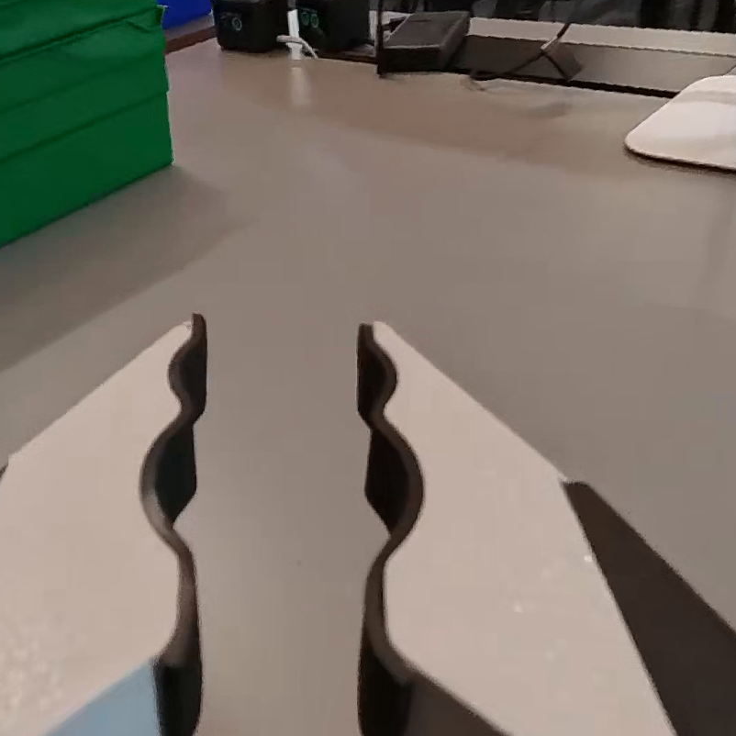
Operator: Roughly how much farther back than the spot at pixel x=67, y=89 is the spot at pixel x=201, y=160, in centimeters? Answer in JSON.
Robot: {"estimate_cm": 10.4}
Operator: In this image, which is closer: the spot at pixel x=426, y=117 or the spot at pixel x=411, y=625? Answer in JSON.
Robot: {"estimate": "spot at pixel x=411, y=625"}
Operator: Roughly how much farther back than the spot at pixel x=726, y=697 is the spot at pixel x=668, y=526, in centimeters? Answer in JSON.
Robot: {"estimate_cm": 17.4}
Operator: The spot at pixel x=411, y=625 from the spot at pixel x=201, y=160, distance, in centimeters? Answer in JSON.
Robot: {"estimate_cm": 50.9}
